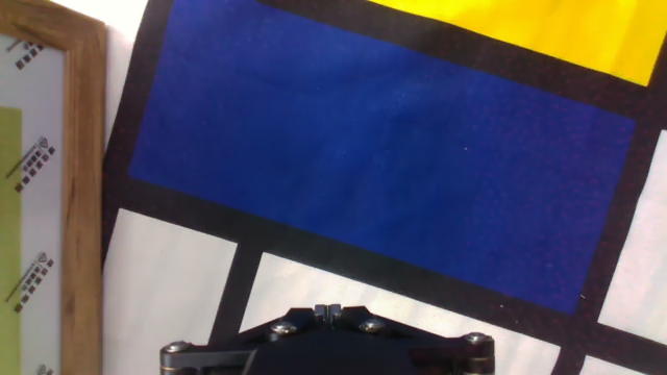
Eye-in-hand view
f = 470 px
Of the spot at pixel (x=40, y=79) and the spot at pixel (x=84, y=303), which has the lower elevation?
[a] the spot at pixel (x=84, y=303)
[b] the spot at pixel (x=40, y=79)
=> a
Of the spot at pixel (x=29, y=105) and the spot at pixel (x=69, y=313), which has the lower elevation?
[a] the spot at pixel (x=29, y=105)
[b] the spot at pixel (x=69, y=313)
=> b
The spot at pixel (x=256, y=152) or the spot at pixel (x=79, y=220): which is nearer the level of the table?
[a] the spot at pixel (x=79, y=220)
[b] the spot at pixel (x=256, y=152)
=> b
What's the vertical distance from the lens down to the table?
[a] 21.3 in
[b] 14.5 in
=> b
